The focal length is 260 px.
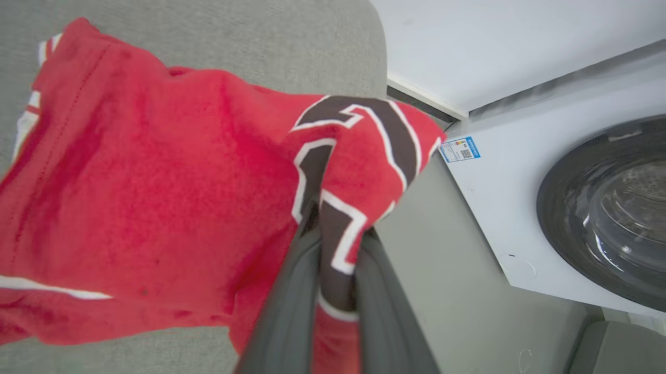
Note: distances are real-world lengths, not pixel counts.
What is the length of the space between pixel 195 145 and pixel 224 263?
0.069 m

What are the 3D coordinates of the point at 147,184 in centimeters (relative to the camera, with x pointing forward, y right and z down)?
(13.4, -9.8, 0.1)

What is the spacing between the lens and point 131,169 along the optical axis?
0.132 meters

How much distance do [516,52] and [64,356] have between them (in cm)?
78.9

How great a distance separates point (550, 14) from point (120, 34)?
2.106 feet

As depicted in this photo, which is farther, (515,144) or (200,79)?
(515,144)

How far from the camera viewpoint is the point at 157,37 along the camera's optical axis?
171mm

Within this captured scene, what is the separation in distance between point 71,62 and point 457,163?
0.888 meters

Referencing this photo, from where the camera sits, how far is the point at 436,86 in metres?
0.682

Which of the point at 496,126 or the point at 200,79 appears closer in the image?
the point at 200,79

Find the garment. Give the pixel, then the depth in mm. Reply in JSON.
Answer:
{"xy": [156, 207], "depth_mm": 135}

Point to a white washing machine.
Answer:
(546, 207)

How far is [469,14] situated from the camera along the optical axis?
468mm

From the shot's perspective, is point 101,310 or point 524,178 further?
point 524,178

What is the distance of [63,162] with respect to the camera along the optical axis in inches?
4.67

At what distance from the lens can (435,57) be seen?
0.587 m

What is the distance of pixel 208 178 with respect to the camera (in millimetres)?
144

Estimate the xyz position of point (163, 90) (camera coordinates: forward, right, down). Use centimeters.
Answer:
(13.7, -9.1, -5.0)

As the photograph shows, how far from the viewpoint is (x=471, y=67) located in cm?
60.1
